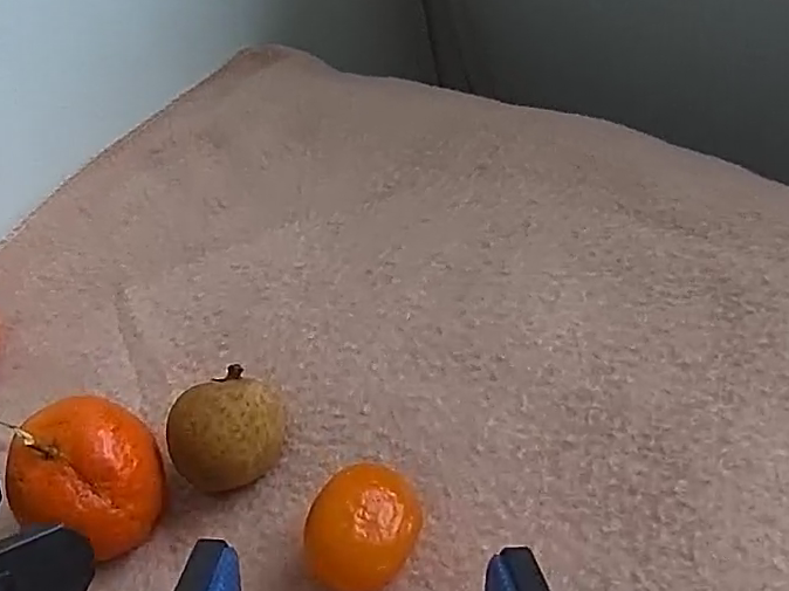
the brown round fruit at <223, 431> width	3 centimetres
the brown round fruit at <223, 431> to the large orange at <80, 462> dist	3 centimetres
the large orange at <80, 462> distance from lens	16 centimetres
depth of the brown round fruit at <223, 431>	16 centimetres
